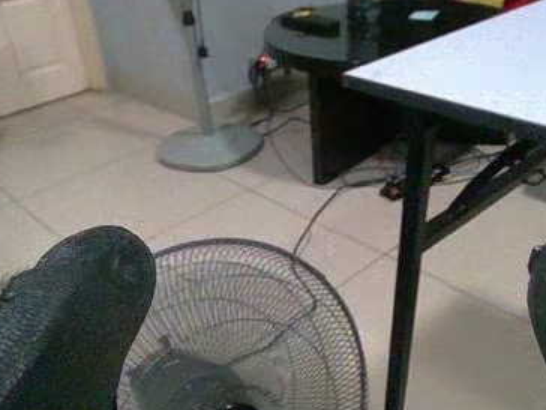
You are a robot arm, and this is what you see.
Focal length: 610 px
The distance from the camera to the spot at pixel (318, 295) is 0.77 m.
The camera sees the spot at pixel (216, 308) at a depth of 0.75 m.
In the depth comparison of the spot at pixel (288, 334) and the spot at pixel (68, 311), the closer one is the spot at pixel (68, 311).
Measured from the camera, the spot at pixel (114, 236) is 0.09 m away.
